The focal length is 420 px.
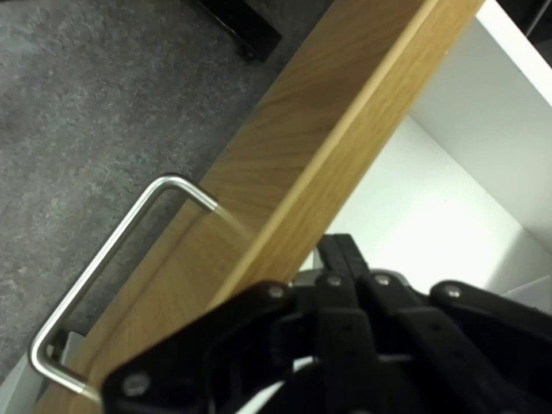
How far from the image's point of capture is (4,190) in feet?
2.676

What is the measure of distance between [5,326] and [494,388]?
3.231ft

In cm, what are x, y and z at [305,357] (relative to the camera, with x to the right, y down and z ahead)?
(0.9, 4.6, 13.0)

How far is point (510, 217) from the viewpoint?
33.4 centimetres

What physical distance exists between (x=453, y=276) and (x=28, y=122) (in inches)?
32.70

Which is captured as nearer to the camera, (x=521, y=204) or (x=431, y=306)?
(x=431, y=306)

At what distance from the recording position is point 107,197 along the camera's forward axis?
2.878ft

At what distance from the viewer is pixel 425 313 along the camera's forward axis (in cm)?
10.6

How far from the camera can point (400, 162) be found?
11.91 inches

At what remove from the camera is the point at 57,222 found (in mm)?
850

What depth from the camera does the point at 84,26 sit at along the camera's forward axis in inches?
32.94

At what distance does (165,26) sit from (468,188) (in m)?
0.776

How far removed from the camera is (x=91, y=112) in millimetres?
854

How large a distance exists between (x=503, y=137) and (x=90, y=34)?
2.743ft

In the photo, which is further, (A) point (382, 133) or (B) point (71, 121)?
(B) point (71, 121)

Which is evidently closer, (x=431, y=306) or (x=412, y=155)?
(x=431, y=306)

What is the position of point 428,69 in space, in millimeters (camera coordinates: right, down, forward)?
(54, -48, 152)
